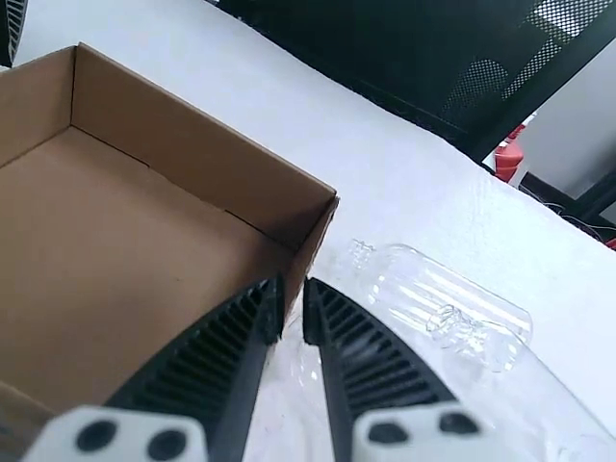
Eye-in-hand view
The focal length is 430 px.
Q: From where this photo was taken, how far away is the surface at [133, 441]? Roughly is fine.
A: 0.07 m
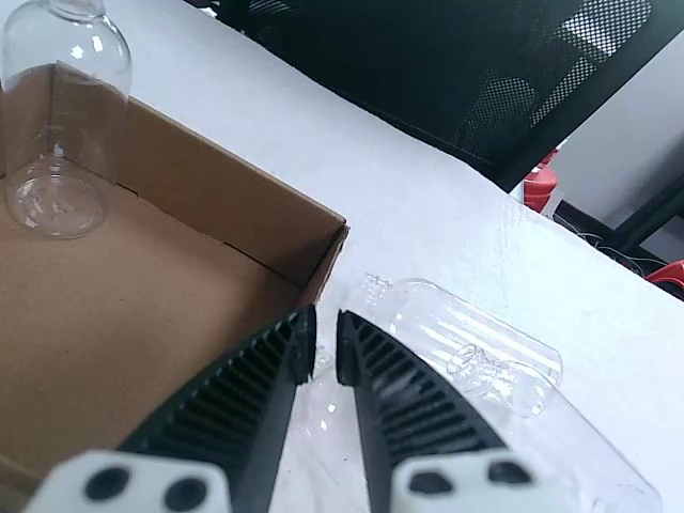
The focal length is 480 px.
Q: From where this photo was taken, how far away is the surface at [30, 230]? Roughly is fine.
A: 0.22 m
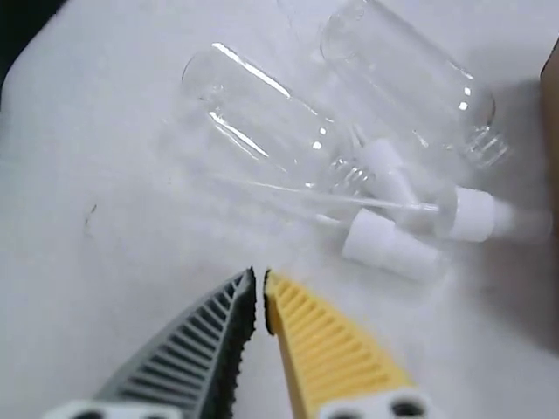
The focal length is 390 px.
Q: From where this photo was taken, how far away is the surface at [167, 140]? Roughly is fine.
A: 0.21 m
